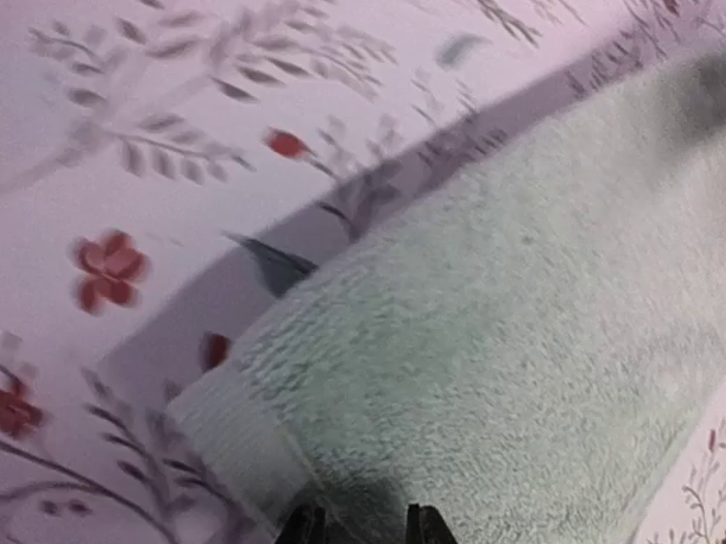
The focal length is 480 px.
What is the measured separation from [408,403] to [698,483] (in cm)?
16.7

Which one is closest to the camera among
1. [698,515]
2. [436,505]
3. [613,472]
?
[436,505]

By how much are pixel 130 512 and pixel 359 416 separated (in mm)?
57

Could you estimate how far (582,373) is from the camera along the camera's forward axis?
0.440 ft

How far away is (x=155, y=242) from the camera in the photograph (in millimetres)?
93

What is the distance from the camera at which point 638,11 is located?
0.174 meters

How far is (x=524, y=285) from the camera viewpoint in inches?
5.01

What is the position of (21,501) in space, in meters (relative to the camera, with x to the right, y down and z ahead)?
(-0.074, 0.049, 0.076)

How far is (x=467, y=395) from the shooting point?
11.7 centimetres

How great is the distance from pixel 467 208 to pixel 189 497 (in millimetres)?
97

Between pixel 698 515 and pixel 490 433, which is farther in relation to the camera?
pixel 698 515

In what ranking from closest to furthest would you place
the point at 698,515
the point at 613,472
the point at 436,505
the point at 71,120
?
the point at 71,120 < the point at 436,505 < the point at 613,472 < the point at 698,515

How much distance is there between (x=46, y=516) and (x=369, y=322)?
0.284 feet

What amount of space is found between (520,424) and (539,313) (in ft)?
0.105

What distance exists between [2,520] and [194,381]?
57mm

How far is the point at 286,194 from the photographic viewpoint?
10.5 cm

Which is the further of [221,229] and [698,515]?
[698,515]

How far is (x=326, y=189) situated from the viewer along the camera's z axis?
0.109 m

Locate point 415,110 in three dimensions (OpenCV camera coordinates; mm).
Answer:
(14, -42, 120)

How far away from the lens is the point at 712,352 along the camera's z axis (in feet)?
0.558

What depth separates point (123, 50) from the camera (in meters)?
0.092

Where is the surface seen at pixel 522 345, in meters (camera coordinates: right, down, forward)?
(0.044, 0.020, 0.125)

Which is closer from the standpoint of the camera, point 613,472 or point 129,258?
point 129,258
